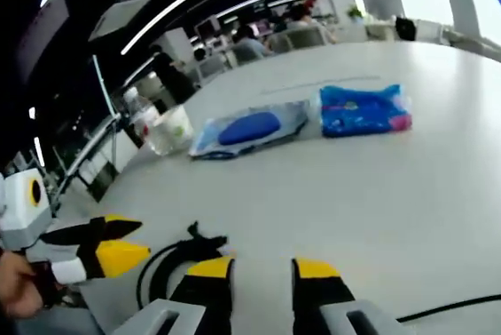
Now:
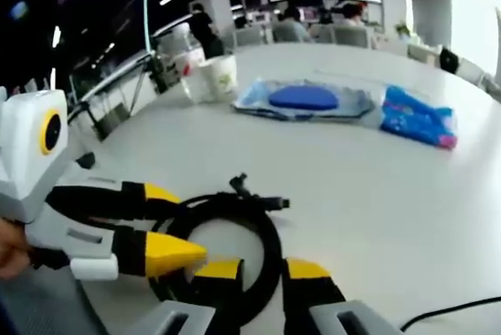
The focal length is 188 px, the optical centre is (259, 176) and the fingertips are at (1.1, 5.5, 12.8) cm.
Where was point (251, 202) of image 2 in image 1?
[205, 243]
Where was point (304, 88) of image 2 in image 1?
[249, 117]
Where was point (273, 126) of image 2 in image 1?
[227, 164]
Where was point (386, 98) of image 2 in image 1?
[322, 101]
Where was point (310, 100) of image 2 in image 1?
[255, 129]
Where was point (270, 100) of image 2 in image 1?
[219, 140]
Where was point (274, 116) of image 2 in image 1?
[223, 157]
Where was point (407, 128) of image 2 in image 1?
[350, 125]
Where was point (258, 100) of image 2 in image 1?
[210, 143]
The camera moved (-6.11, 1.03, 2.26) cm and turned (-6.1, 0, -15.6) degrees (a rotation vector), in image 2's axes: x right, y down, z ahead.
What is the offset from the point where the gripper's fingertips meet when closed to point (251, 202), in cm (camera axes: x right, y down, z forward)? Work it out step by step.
Match in image 1: (205, 243)
Lens distortion: too large to triangulate
Estimated depth ≈ 14.8 cm
Right of the camera = (x - centre x) * depth / focal length = (251 - 259) * 14.8 / 188 = -0.6 cm
Down from the camera = (y - centre y) * depth / focal length = (202 - 176) * 14.8 / 188 = 2.0 cm
From the fingertips = (right, down, depth) - fingertips = (-0.6, 2.0, 14.8) - (1.1, 5.5, 12.8) = (-1.7, -3.5, 2.0) cm
If I closed now, would that point be between the fingertips? no
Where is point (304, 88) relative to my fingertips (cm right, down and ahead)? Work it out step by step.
Match in image 1: (249, 117)
Lens distortion: too large to triangulate
Estimated depth ≈ 28.7 cm
Right of the camera ≈ 7.5 cm
Down from the camera ≈ -14.9 cm
From the fingertips = (right, down, depth) - fingertips = (7.5, -14.9, 28.7) - (1.1, 5.5, 12.8) = (6.4, -20.4, 15.9) cm
If I closed now, would that point be between the fingertips? no
